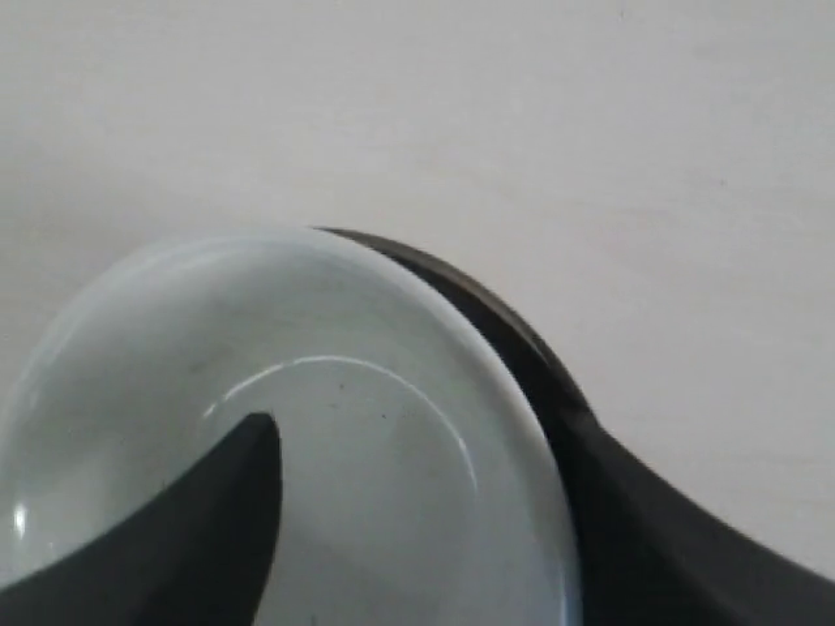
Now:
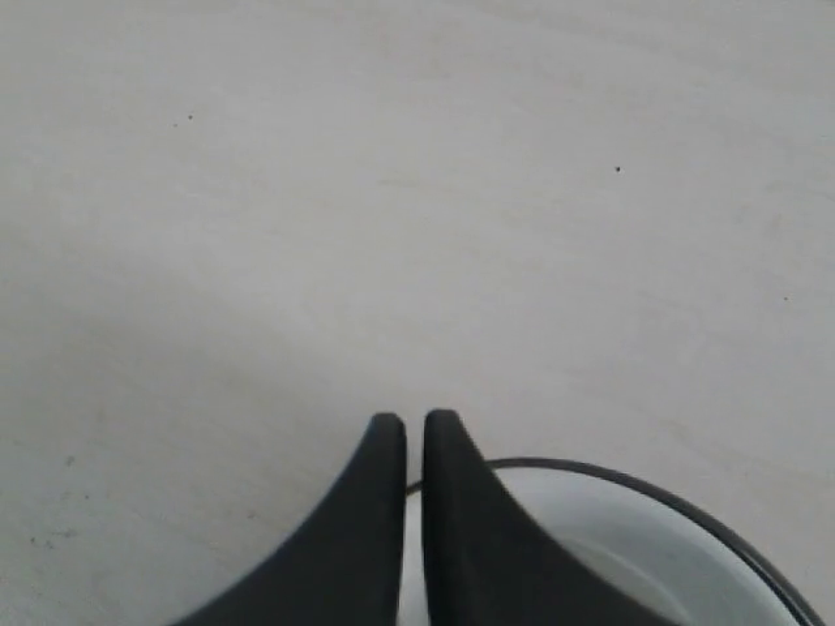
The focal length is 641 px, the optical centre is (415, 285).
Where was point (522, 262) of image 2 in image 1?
[337, 38]
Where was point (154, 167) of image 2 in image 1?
out of view
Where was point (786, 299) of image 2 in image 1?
[625, 22]
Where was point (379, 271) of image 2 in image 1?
[183, 80]
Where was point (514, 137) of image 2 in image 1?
out of view
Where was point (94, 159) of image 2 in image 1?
out of view
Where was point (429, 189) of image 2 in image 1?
out of view
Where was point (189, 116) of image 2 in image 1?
out of view
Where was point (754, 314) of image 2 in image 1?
[591, 47]
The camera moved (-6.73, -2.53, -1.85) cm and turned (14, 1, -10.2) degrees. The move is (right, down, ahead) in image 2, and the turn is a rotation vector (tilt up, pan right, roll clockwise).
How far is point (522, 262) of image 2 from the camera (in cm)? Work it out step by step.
Match in image 1: (337, 38)
Lens distortion: small
With the camera's turn undone = (337, 38) rotated by (-14, -1, 10.2) degrees = (360, 194)
Parallax in x = 360 - 522 = -162 px
Pixels from centre = 360 - 415 = -55 px
Depth = (focal length * move right - pixels from centre * move ahead) / parallax = (641 * (-6.73) - (-55) * (-1.85)) / (-162) = (-4313.93 - 101.75) / (-162) = -4415.68 / (-162) = 27.3 cm
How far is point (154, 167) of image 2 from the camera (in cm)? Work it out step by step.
Match in image 1: out of view, so can't triangulate
Depth ~ 31.8 cm
